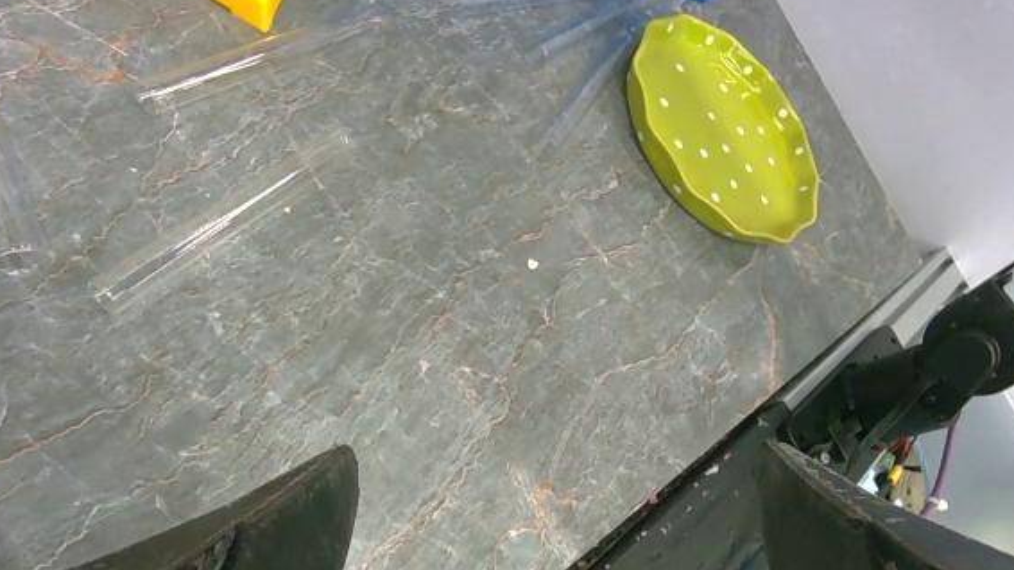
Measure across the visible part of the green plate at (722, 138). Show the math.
Real size ≈ 18.8 cm
Edge pixels: (643, 34), (796, 231)
Size in the image = sqrt((796 - 643)^2 + (231 - 34)^2) = 249 px
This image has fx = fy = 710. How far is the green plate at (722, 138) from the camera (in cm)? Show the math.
Depth = focal length * real size / size in the image = 710 * 18.8 / 249 = 53.6 cm
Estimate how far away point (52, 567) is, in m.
0.24
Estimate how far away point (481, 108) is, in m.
0.42
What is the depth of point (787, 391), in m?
0.52
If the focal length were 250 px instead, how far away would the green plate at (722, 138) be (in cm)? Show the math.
Depth = focal length * real size / size in the image = 250 * 18.8 / 249 = 18.9 cm
